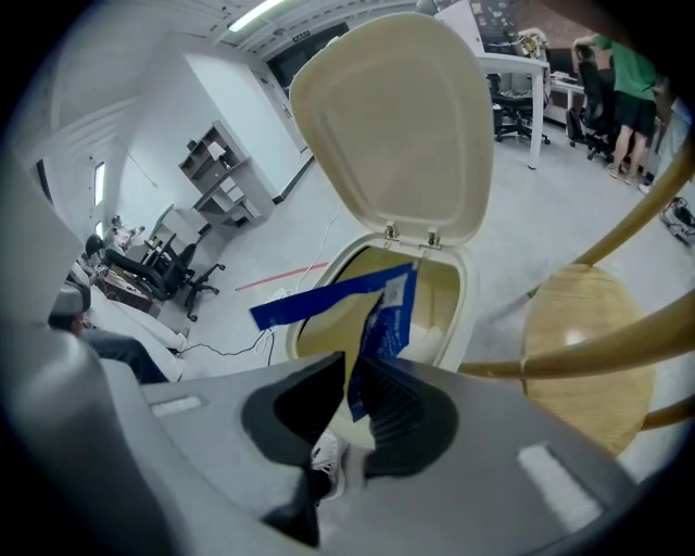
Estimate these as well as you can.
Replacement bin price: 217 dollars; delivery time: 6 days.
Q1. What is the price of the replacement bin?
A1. 217 dollars

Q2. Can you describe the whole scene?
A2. A wide-angle view looks past two dark gripper fingers at an open cream bin, with a blue piece of wrapper held over it. A wooden chair stands to the right, and desks and black office chairs are spread around a room with a pale floor. Someone in a green top and dark shorts is standing at the upper right.

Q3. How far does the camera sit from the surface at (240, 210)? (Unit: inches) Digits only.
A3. 66.5

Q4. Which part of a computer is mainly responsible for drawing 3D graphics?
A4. The graphics card (GPU)

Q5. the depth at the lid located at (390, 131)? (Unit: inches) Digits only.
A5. 4.3

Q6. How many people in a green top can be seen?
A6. One

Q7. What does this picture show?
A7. A gripper holds a torn-looking blue strip of packaging over an open cream-coloured bin in an office-like room.

